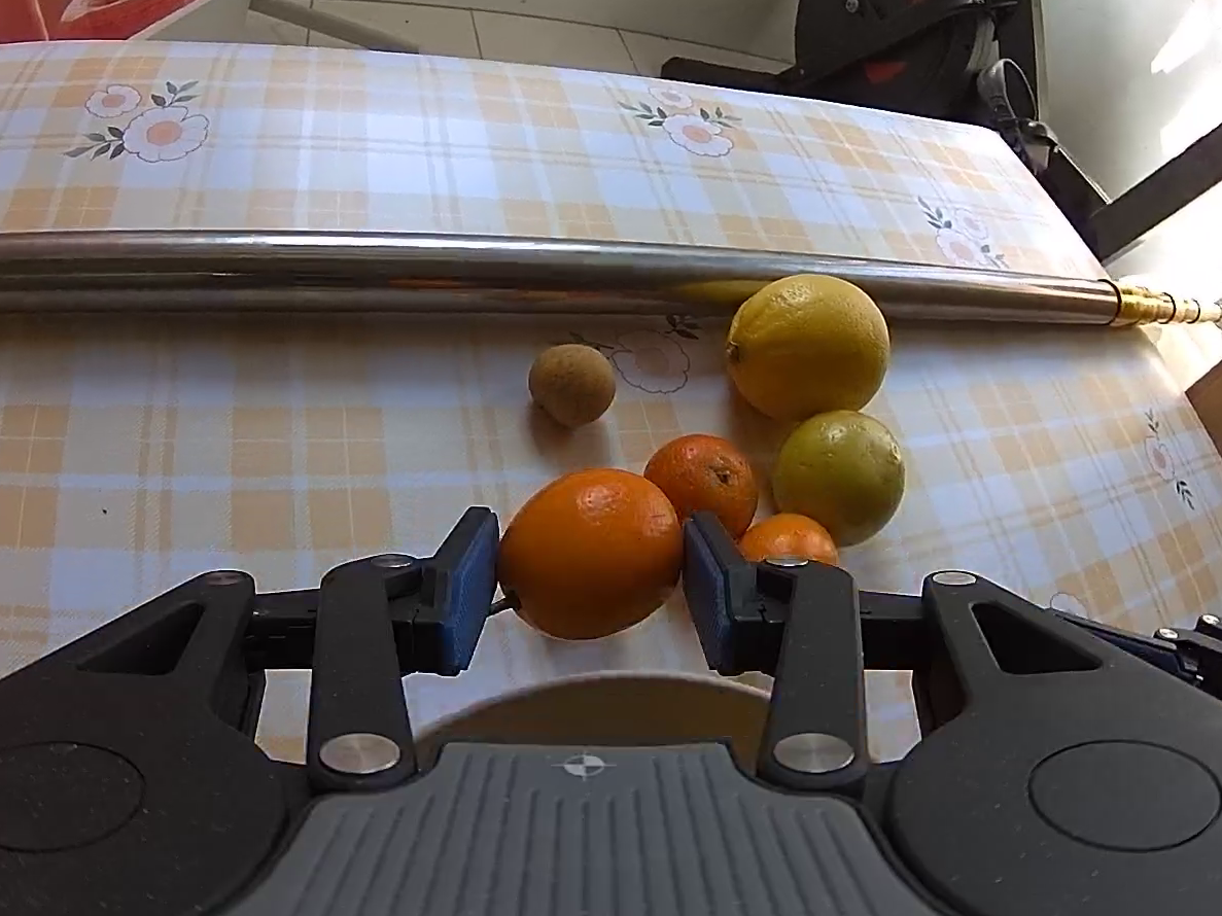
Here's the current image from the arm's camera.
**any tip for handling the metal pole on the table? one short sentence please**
move it slowly and keep it steady, since it's round and could roll into things.

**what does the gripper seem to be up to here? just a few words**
picking up a piece of fruit

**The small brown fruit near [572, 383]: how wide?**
Approximately 0.03 meters.

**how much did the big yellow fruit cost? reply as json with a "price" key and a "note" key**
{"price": null, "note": "can't tell the price from a photo"}

